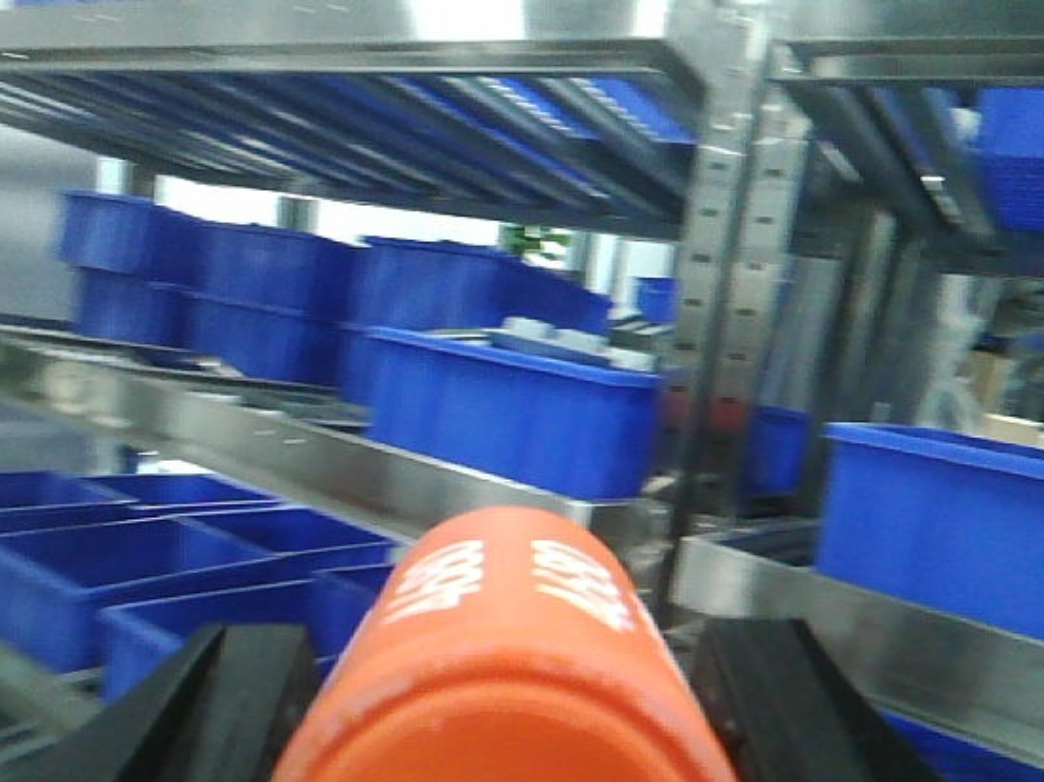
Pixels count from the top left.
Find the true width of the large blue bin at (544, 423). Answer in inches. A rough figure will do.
About 6 in across.
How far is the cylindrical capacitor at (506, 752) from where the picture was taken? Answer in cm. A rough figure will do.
It's about 8 cm away.
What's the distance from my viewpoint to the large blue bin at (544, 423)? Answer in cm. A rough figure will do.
113 cm from the camera.
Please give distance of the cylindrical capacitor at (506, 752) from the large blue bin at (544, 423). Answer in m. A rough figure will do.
I'd say 1.04 m.
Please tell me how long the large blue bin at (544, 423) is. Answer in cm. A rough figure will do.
I make the large blue bin at (544, 423) about 38 cm.
